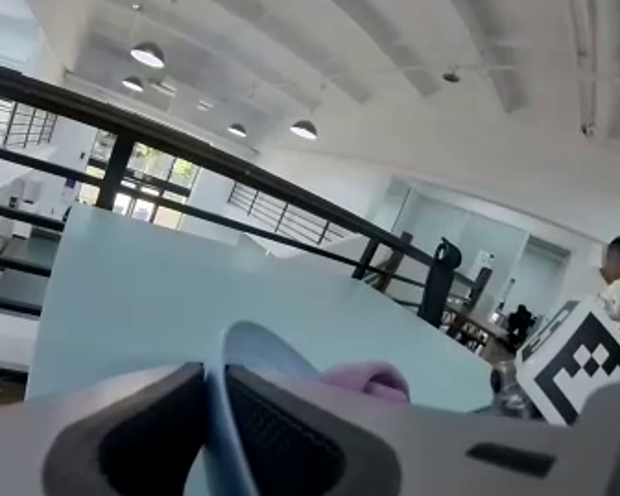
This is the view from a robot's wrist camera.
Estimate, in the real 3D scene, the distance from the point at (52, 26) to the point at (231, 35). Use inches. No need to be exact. It comes to 124 inches.
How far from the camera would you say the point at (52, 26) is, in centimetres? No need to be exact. Close to 233 centimetres.
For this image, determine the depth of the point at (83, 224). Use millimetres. Somewhere near 406 millimetres.
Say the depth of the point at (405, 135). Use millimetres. The depth is 5430 millimetres.
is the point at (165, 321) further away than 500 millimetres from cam no
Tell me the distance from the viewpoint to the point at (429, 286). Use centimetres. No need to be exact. The depth is 184 centimetres.
